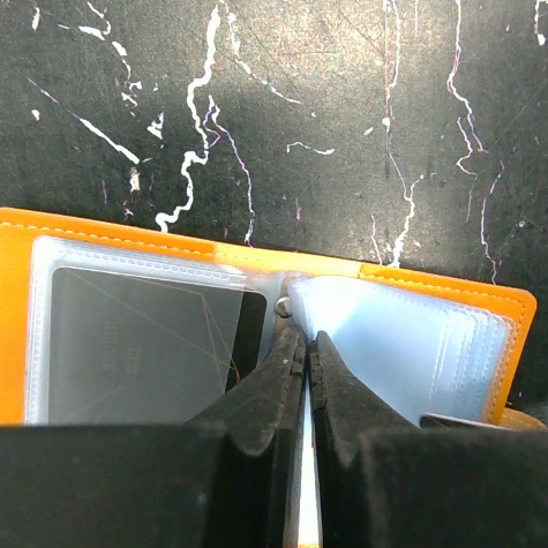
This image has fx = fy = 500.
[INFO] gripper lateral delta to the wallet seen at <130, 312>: left 50 mm
